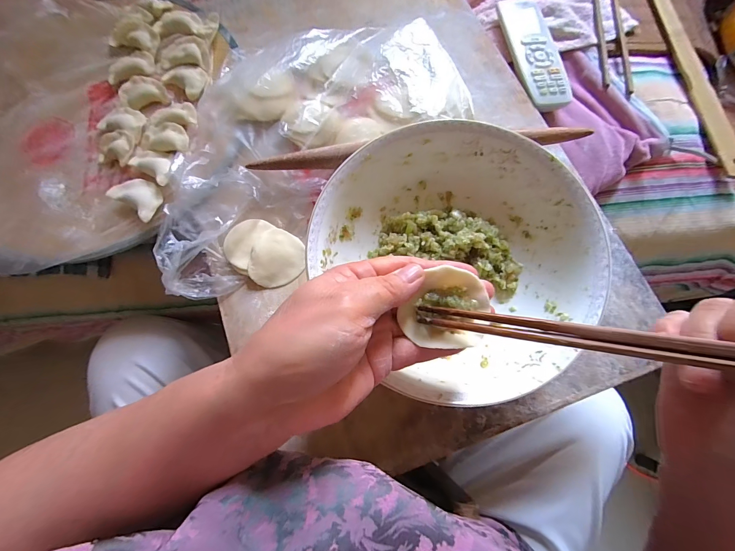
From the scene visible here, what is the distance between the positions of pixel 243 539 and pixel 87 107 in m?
0.47

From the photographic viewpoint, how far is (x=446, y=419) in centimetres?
27.2

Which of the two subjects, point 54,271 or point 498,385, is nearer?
point 498,385

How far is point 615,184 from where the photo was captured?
37.8 cm

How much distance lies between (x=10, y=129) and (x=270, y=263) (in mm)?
356

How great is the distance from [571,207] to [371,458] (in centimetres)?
26.3

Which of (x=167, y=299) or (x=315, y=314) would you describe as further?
(x=167, y=299)

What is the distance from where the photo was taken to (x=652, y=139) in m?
0.38

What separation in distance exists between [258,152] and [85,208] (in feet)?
0.62

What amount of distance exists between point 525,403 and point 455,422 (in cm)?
6.5

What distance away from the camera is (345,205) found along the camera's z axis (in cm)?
27.3

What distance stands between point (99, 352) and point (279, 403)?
0.36m

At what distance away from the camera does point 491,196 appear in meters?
0.30

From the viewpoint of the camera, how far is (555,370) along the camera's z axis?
21.4 cm

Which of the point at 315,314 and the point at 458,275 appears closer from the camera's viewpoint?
the point at 315,314

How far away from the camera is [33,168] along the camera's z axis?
350 mm

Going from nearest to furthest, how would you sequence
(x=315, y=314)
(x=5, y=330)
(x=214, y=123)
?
(x=315, y=314) → (x=214, y=123) → (x=5, y=330)

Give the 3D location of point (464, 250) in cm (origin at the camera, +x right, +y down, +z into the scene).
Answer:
(8.5, -2.2, 27.9)

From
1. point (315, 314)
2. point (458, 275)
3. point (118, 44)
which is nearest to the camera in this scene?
point (315, 314)

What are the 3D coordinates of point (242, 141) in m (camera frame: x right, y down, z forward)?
(-0.134, -0.143, 0.342)

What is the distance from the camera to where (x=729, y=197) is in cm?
39.6

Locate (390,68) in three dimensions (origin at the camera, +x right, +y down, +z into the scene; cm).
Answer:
(2.3, -21.4, 33.2)

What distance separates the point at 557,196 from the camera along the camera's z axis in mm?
264
